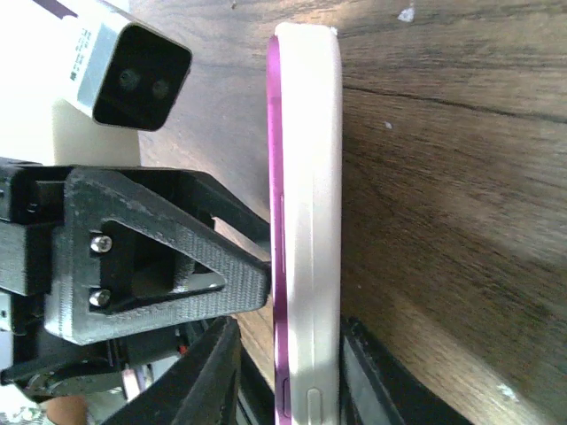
In this image, is point [468, 247] over 6cm away from the camera? (yes/no)
Answer: Yes.
Which is closer to the camera if you compare point [101, 220] and point [447, 272]? Use a full sentence.
Answer: Of point [101, 220] and point [447, 272], the lower depth value goes to point [447, 272].
Guess how far point [426, 312] is from the lens. Use a full sentence.
Answer: Point [426, 312] has a depth from the camera of 10.4cm.
What's the range from the camera to point [169, 87]? Use a full sentence.
Answer: Seen from the camera, point [169, 87] lies at a depth of 15.9cm.
